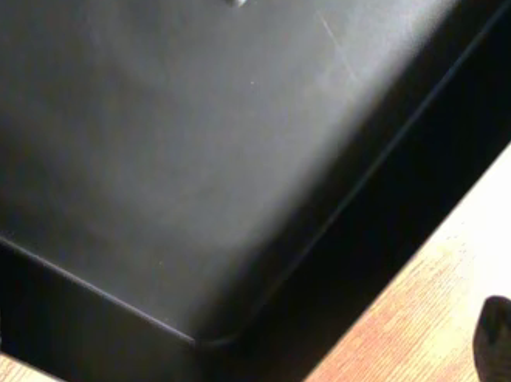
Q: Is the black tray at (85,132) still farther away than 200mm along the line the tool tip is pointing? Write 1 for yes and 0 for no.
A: 0
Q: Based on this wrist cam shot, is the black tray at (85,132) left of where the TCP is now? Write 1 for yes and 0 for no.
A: 1
